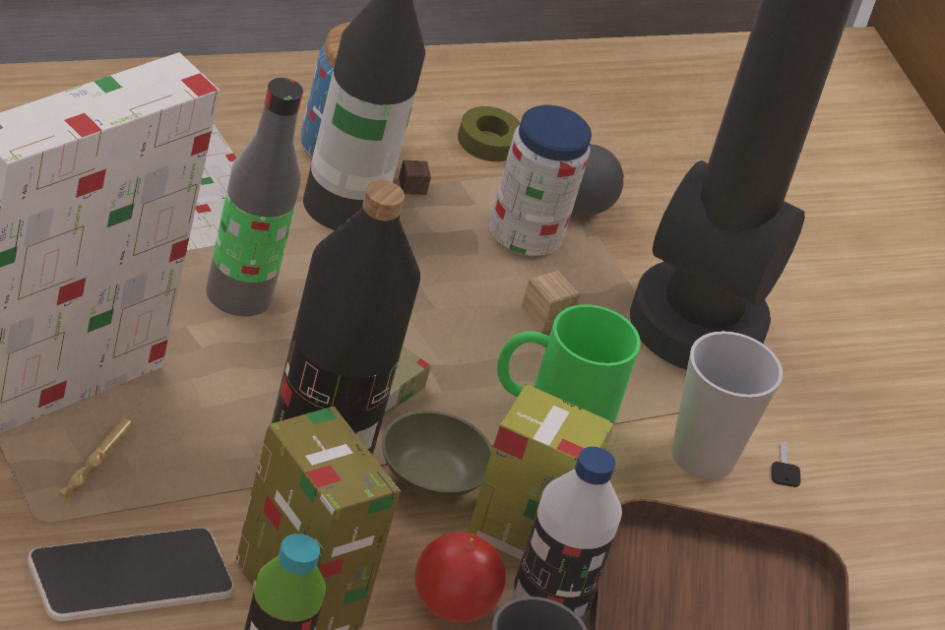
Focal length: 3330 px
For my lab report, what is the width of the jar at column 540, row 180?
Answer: That'd be about 0.2 feet.
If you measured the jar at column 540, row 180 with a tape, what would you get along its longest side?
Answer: around 0.5 feet
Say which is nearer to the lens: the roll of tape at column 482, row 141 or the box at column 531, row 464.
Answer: The box, by the look of it.
